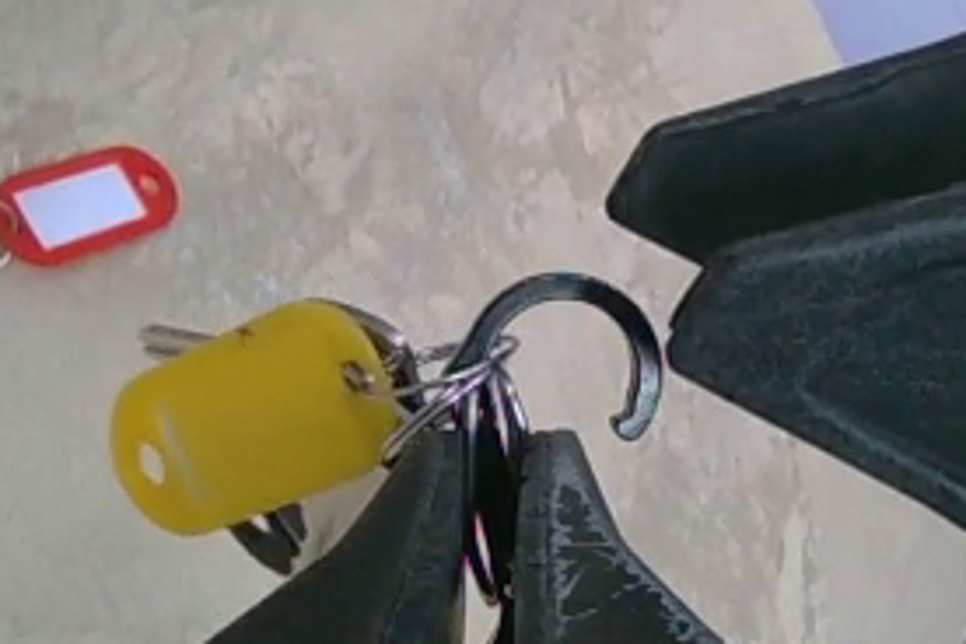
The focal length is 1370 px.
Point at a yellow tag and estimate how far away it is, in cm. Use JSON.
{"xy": [243, 428], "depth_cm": 15.5}
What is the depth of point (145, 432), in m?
0.158
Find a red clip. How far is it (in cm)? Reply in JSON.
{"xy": [61, 211], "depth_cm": 29.6}
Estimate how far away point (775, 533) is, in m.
0.490
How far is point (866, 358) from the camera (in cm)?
12.4
